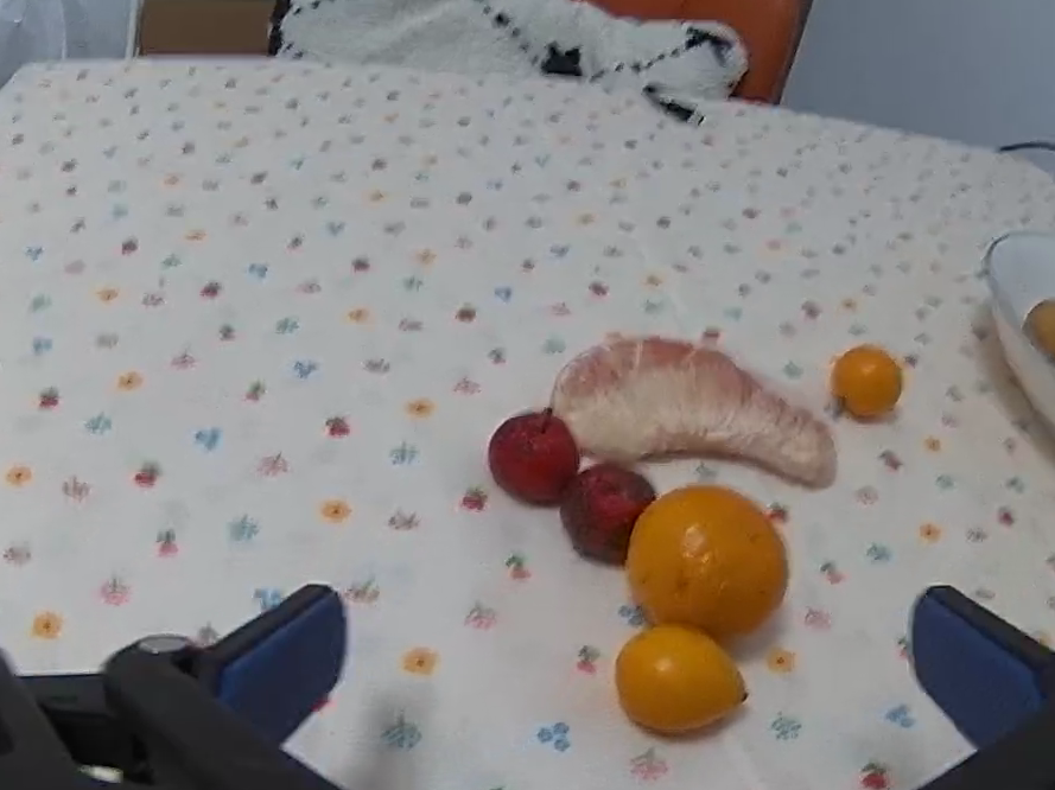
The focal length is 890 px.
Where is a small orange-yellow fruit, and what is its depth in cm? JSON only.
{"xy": [678, 679], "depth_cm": 18.5}
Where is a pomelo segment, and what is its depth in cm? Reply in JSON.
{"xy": [696, 406], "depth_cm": 26.9}
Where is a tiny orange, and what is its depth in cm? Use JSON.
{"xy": [868, 382], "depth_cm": 30.2}
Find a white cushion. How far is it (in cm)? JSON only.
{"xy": [500, 26], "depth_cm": 80.9}
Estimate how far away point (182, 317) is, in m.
0.26
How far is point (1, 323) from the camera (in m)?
0.24
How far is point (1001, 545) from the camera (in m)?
0.27
